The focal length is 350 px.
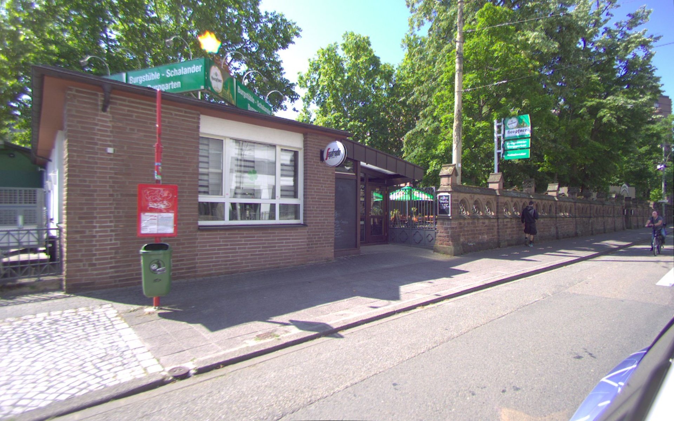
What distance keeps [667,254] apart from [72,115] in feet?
60.6

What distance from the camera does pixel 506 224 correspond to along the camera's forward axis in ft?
45.0

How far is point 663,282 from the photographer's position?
7.64 m

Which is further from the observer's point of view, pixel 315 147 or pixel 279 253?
pixel 315 147

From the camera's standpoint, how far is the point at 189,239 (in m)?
6.89

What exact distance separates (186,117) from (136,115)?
890mm

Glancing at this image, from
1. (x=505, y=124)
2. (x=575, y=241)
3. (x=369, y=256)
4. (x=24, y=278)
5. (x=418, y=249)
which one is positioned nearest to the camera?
(x=24, y=278)

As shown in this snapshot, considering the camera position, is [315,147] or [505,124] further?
[505,124]

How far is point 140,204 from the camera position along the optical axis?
4.99 m

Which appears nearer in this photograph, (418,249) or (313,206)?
(313,206)

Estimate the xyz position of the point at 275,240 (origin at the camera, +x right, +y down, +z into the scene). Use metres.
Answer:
(-1.34, 0.76, 8.19)

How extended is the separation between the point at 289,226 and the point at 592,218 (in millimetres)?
22686

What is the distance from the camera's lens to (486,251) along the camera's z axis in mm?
12003

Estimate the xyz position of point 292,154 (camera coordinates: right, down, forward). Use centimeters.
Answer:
(-116, -148, 1024)

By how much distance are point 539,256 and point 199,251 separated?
10.3 metres

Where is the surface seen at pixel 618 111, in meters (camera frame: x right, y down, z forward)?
(24.21, -7.75, 29.47)

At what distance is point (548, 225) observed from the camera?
56.1ft

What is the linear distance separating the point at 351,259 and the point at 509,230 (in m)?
8.23

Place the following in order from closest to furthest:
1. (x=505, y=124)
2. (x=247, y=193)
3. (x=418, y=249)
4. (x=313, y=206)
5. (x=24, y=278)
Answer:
(x=24, y=278) < (x=247, y=193) < (x=313, y=206) < (x=418, y=249) < (x=505, y=124)

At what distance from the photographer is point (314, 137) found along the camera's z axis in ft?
29.3

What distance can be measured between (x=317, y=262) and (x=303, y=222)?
104 centimetres

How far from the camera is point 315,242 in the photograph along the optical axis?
897cm

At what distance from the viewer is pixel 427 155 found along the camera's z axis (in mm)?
16929
